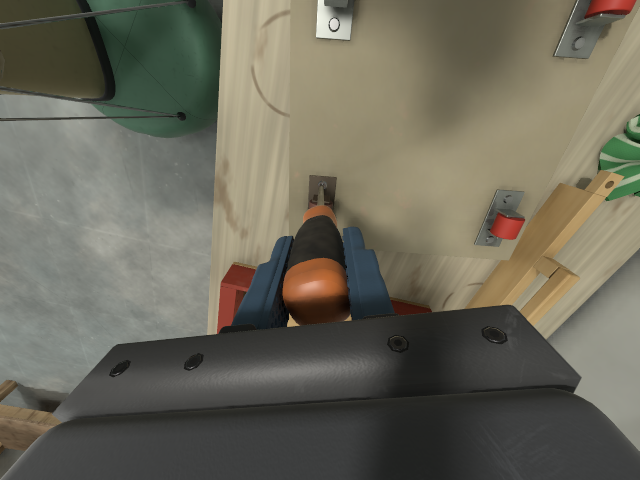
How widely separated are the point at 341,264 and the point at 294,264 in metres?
0.021

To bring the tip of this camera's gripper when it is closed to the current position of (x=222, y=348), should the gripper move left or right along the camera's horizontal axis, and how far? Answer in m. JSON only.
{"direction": "left", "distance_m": 0.026}

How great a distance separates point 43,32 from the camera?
0.593 meters

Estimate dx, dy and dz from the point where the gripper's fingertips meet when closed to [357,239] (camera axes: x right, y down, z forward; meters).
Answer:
(0.020, -0.004, -0.023)

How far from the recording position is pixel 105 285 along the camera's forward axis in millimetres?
1490

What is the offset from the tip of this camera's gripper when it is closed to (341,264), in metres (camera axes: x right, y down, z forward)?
(0.010, 0.008, -0.041)

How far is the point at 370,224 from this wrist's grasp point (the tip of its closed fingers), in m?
0.174

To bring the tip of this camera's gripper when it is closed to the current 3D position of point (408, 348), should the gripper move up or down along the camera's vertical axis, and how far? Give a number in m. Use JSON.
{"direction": "down", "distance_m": 0.021}

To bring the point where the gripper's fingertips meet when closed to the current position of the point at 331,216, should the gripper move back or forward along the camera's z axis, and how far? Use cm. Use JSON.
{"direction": "forward", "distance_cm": 2.0}

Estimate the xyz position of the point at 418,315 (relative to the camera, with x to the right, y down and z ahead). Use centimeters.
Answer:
(2.5, 1.9, 6.2)

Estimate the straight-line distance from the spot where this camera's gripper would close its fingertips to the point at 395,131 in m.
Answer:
0.180

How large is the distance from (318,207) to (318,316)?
0.093m

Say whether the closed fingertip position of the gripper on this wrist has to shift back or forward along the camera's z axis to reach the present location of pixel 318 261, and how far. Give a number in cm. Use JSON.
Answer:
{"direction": "back", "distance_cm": 4.6}

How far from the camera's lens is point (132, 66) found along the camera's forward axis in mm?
772

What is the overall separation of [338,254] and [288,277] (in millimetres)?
27

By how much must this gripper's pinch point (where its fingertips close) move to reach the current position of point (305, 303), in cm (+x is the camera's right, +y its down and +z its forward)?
(-0.6, 2.3, -5.2)

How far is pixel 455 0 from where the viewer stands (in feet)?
0.692

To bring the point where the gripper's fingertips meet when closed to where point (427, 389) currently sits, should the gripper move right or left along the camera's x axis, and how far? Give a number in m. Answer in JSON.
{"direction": "right", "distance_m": 0.020}

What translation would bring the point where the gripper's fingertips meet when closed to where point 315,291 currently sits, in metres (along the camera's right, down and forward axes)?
(-0.002, 0.017, -0.054)

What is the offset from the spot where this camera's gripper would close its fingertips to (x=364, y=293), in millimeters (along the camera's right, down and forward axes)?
(16, 16, -62)
